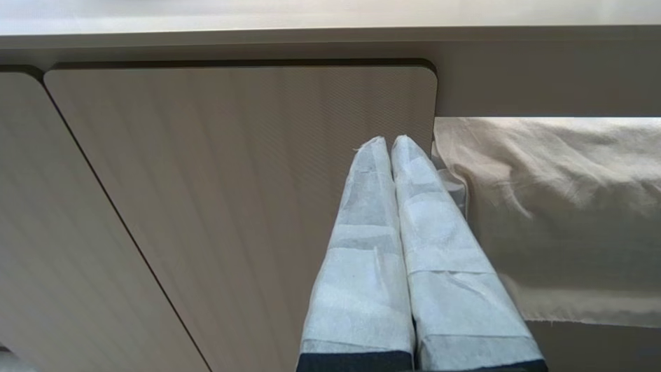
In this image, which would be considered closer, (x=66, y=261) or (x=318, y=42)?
(x=318, y=42)

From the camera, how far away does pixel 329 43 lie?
0.436 m

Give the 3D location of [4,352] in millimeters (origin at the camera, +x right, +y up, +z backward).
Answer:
(-854, -438, -1238)

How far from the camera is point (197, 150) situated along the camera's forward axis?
53.2 centimetres

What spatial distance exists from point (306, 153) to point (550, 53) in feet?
0.892

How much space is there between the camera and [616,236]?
0.714m

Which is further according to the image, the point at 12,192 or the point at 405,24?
the point at 12,192

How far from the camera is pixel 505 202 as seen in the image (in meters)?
0.715

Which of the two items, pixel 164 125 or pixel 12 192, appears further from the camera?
pixel 12 192

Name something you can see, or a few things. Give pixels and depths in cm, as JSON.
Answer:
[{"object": "pale cloth", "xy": [616, 213], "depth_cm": 70.1}, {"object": "cupboard door", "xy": [218, 199], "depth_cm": 58.7}]

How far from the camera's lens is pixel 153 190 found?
23.15 inches

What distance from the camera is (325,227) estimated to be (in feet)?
1.991

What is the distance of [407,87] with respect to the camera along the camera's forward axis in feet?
1.468

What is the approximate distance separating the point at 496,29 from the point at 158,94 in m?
0.344

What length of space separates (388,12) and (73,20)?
0.320 metres

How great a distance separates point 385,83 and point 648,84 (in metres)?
0.261

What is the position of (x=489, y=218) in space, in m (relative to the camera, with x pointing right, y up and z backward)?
(0.258, -0.052, -0.727)

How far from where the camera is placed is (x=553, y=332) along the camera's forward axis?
0.772 m
